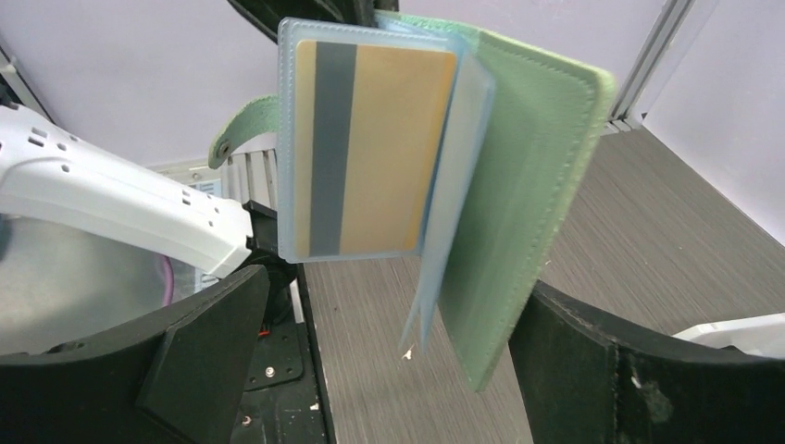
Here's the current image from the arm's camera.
the green cover located at column 554, row 92 left or right of hand:
Right
